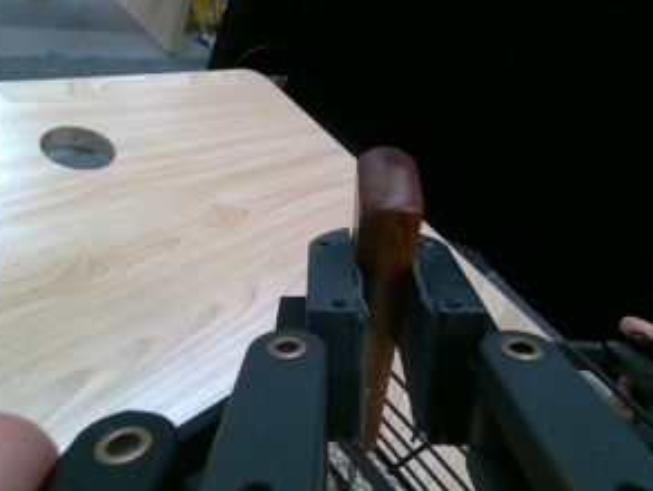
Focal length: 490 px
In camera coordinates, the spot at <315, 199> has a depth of 17in.
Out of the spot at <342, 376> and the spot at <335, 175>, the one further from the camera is the spot at <335, 175>.
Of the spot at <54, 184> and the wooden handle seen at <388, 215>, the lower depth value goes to the wooden handle seen at <388, 215>.
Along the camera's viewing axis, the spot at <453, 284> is 3in out.
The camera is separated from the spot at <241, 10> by 54in.
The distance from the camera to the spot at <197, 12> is 77in.
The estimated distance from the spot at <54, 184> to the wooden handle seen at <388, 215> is 12in.
